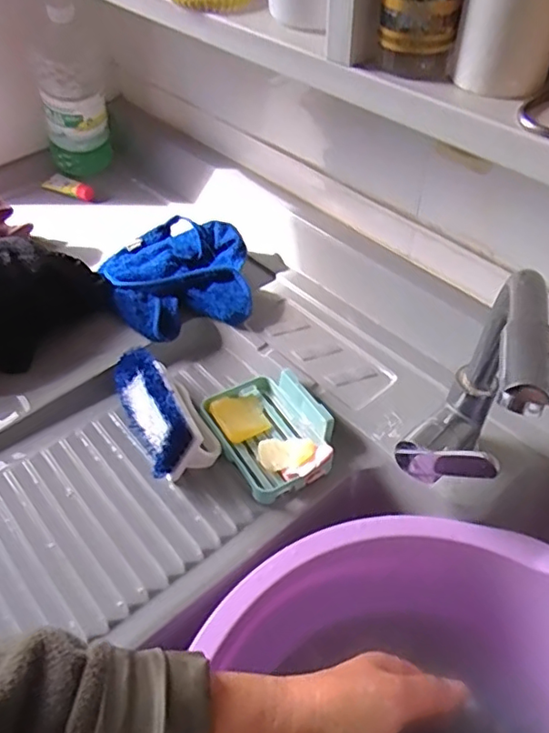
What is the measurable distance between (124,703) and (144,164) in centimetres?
84.1

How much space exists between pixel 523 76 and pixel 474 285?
0.395 metres

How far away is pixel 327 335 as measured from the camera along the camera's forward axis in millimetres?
718

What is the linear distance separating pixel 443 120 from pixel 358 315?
442mm

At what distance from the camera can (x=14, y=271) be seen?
661mm

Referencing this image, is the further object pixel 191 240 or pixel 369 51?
pixel 191 240

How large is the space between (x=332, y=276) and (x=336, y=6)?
48.2 cm

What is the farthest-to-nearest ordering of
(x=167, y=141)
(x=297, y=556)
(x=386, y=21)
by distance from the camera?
(x=167, y=141) → (x=297, y=556) → (x=386, y=21)

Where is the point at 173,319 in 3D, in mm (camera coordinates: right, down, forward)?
(-125, -58, 727)

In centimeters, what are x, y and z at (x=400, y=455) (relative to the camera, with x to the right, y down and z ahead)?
(11.2, 7.9, 52.4)

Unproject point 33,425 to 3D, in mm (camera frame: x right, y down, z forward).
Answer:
(-261, 63, 635)

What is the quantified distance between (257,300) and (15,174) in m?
0.525

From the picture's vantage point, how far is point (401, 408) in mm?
638

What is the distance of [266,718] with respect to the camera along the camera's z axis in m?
0.333

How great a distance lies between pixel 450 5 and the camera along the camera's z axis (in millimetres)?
290

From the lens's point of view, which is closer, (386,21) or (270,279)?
(386,21)

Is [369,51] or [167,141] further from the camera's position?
[167,141]

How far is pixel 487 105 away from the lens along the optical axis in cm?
30.5

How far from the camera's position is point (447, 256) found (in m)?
0.673

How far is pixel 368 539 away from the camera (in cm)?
54.6

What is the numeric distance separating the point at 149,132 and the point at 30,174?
21.9 centimetres

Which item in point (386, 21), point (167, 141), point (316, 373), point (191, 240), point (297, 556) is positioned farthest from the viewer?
point (167, 141)

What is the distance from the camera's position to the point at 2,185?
98.2 cm
